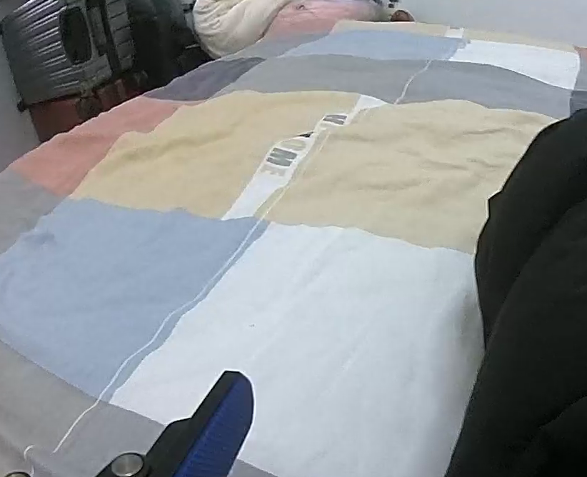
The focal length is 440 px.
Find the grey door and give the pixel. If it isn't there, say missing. missing
Find the distance between the spot at column 212, row 439 and the spot at column 324, row 345. Give it in millimeters. Number only. 131
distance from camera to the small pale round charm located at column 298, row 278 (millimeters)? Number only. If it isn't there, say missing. missing
